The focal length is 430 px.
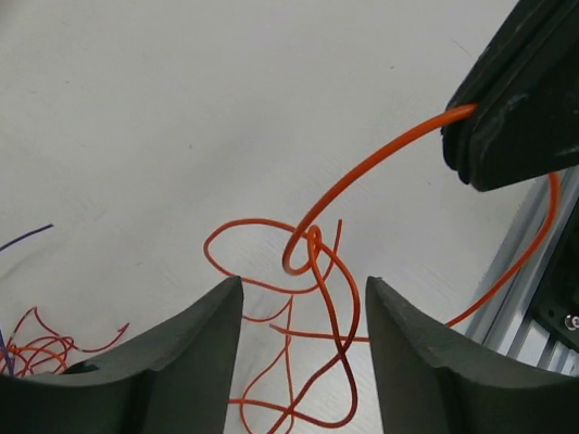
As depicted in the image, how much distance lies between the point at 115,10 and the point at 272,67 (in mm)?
135

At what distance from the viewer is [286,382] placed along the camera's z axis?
0.292 m

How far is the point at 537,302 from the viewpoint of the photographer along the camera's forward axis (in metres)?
0.358

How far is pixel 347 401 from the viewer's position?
298 millimetres

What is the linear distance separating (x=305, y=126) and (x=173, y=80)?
11.4 centimetres

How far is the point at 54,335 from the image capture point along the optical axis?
0.267 meters

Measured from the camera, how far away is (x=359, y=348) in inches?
12.32

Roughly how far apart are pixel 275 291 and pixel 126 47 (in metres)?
0.231

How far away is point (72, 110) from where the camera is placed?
320 mm

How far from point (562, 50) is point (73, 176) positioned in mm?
305

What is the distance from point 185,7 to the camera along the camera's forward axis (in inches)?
14.83

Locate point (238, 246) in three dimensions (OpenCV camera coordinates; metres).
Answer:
(-0.041, 0.023, 0.316)

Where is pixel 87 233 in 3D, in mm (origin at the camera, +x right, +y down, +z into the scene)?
(-142, 12, 293)

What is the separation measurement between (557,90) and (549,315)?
1.122 ft

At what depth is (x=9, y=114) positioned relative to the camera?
0.307 m

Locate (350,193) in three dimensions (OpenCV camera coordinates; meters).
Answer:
(0.048, -0.019, 0.355)

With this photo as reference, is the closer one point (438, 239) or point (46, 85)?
point (46, 85)

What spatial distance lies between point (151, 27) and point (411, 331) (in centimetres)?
35.7

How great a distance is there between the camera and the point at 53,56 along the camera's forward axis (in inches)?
13.01

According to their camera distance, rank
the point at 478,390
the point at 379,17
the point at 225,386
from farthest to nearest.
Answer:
the point at 379,17 → the point at 225,386 → the point at 478,390

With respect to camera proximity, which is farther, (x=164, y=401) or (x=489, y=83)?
(x=489, y=83)

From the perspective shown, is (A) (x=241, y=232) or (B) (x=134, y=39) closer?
(A) (x=241, y=232)

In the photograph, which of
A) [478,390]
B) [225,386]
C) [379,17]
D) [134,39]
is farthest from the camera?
[379,17]
